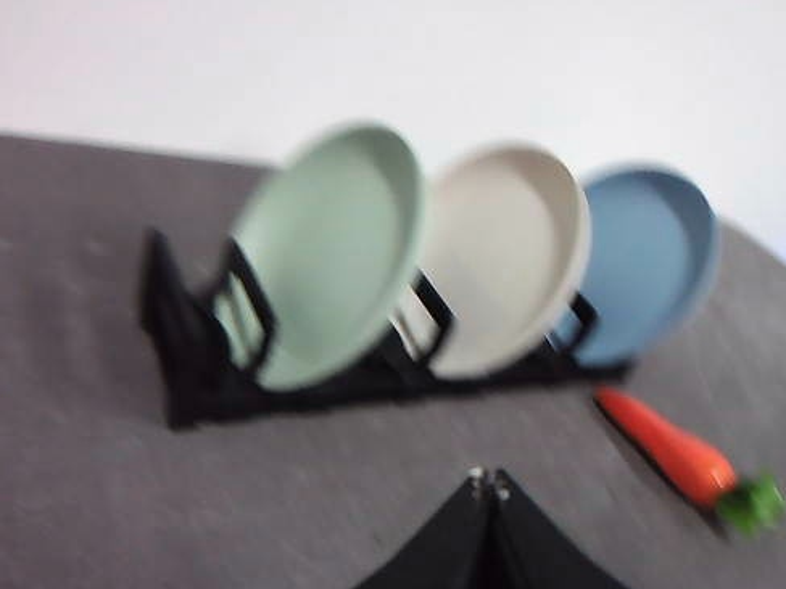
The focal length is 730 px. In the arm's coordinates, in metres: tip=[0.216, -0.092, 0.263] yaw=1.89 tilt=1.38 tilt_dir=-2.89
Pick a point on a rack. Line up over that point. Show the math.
Rack: at (205, 364)
Where the gripper would land: below the picture
Offset right in the picture: about -0.125 m
Offset up in the picture: about 0.310 m
Picture right, in the arm's axes = (cos(yaw), sin(yaw)) = (cos(1.89), sin(1.89)) = (-0.314, 0.949)
Picture up, in the arm's axes = (-sin(yaw), cos(yaw)) = (-0.949, -0.314)
Move = offset right * picture right + offset up * picture up = -0.125 * (-0.314, 0.949) + 0.310 * (-0.949, -0.314) = (-0.255, -0.216) m
Goal = tip + move = (0.216, -0.092) + (-0.255, -0.216) = (-0.039, -0.308) m
Distance to move = sqrt((-0.255)^2 + (-0.216)^2) = 0.334 m
Lined up before the move (within 0.02 m)? 0.334 >= 0.02, so no
